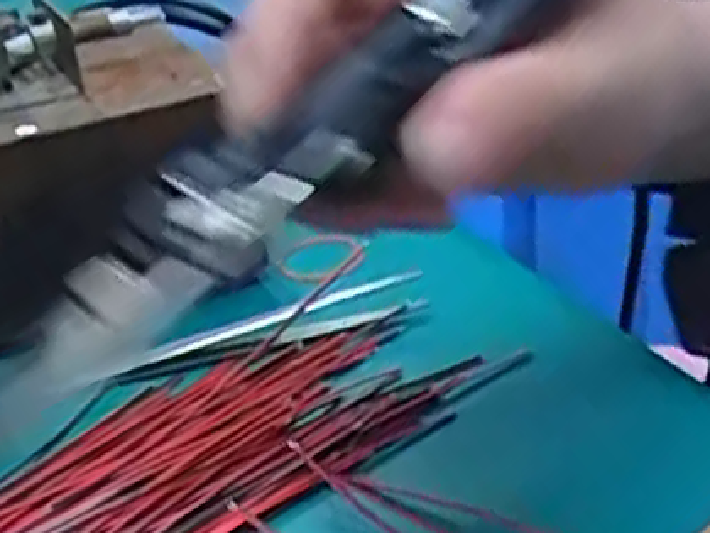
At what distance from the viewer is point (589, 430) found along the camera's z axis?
287 millimetres

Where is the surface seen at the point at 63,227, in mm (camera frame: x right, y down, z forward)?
(-88, -12, 331)

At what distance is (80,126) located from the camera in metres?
0.33

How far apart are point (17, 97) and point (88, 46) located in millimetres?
32

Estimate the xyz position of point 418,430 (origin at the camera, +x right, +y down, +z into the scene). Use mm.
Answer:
(17, 43, 287)

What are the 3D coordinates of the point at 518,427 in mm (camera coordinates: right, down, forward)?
(43, 42, 288)

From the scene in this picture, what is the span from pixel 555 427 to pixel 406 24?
0.397 ft

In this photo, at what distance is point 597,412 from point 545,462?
0.02m

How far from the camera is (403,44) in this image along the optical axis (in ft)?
0.71

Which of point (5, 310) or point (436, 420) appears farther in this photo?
point (5, 310)

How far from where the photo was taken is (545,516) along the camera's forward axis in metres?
0.27

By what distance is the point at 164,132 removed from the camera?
0.34m

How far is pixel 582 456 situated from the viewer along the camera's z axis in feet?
0.93

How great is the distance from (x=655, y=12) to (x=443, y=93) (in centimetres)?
6.3

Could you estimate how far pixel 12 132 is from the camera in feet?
1.06

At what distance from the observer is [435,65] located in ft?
0.69

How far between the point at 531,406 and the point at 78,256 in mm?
145

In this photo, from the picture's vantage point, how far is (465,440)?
286 millimetres

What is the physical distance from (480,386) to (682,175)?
3.10 inches
